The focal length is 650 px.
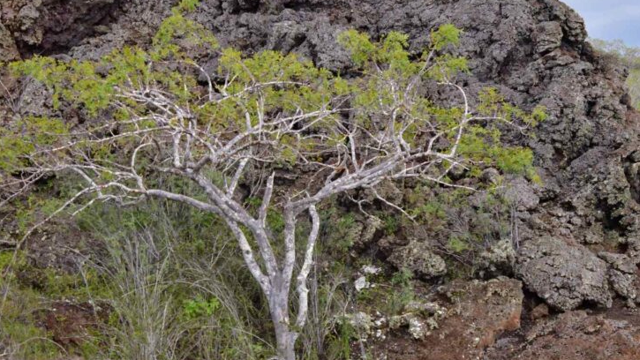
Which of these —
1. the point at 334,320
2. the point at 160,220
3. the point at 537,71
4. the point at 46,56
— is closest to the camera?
the point at 334,320

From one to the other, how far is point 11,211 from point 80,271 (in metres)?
1.81

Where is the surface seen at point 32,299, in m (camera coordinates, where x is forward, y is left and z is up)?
(5.84, 2.60, -1.08)

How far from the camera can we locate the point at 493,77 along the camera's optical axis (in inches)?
335

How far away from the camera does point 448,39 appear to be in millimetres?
5819

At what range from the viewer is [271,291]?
5373mm

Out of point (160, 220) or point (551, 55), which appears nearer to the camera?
point (160, 220)

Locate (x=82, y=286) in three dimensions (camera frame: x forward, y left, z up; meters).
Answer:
(6.44, 2.36, -1.06)

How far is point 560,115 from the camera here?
7722 mm

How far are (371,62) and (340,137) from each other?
2.15m

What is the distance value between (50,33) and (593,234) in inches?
312

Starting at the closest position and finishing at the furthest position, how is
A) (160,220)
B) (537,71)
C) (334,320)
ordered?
(334,320), (160,220), (537,71)

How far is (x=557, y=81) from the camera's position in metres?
7.92

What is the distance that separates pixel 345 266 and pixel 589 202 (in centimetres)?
283

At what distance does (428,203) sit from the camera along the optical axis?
23.6ft

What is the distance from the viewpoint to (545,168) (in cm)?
760

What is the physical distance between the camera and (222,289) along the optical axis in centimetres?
590

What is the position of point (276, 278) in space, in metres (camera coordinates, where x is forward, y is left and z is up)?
(5.40, 0.36, -0.82)

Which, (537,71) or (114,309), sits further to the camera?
(537,71)

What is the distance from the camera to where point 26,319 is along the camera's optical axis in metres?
5.41

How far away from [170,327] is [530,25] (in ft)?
20.0

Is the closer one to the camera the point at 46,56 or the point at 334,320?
the point at 334,320

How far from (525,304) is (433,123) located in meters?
2.42
